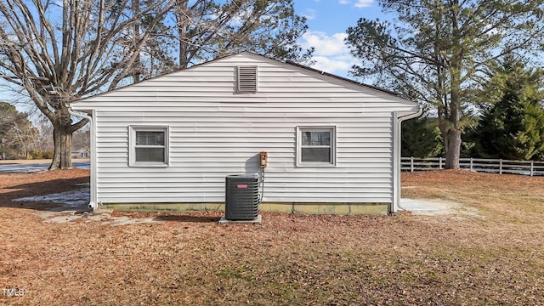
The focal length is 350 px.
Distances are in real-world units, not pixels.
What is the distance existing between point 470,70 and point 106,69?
17146 millimetres

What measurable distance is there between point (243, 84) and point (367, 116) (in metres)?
2.87

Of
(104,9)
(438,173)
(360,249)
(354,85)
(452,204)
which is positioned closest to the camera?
(360,249)

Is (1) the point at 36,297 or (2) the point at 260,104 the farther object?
(2) the point at 260,104

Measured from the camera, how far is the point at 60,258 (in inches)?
187

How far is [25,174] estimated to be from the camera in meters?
16.9

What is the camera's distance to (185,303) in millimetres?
3428

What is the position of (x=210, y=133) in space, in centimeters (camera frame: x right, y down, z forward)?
(-139, -43, 796)

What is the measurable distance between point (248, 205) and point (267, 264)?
242cm

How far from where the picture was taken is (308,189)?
7930 millimetres

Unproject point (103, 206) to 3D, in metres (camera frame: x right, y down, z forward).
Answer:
(-3.79, 1.19, 7.95)

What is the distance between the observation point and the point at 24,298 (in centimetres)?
349

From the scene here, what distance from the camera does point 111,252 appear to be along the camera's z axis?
507 cm

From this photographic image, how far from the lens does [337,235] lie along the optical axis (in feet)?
19.9

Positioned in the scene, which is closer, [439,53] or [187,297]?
[187,297]

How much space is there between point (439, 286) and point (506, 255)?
1890mm

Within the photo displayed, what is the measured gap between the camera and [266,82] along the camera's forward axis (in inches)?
314

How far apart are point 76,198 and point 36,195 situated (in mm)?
1618

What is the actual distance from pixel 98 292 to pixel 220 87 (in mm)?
5253

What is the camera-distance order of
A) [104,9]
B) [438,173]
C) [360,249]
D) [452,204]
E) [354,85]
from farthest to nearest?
[438,173], [104,9], [452,204], [354,85], [360,249]

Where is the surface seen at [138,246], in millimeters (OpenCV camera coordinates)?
(-2014, 1409, 5355)

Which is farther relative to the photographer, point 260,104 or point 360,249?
point 260,104

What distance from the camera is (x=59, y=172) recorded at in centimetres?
1656
